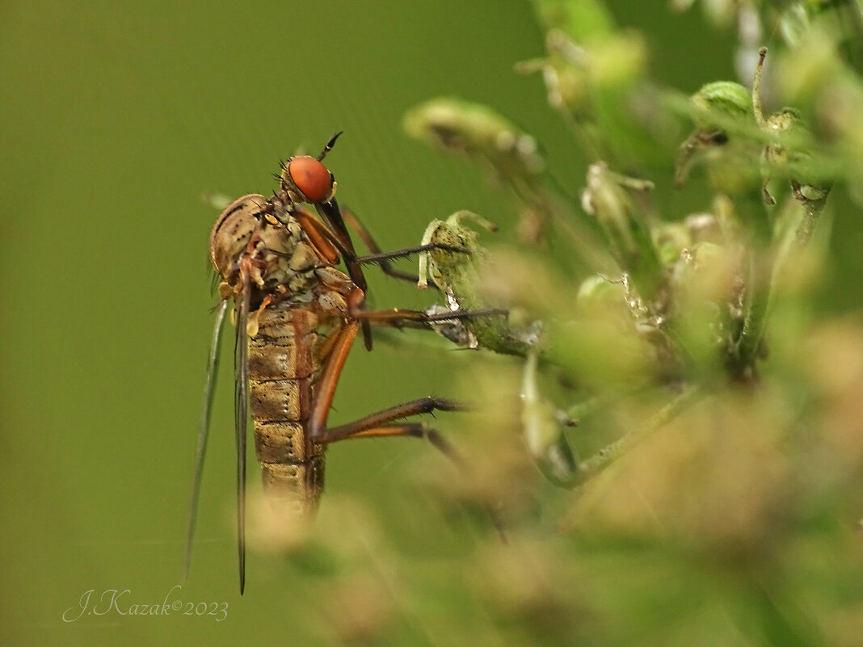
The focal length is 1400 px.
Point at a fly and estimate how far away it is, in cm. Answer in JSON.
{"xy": [299, 337], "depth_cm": 3.6}
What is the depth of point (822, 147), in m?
0.025
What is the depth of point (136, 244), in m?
0.044
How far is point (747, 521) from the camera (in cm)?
2.4
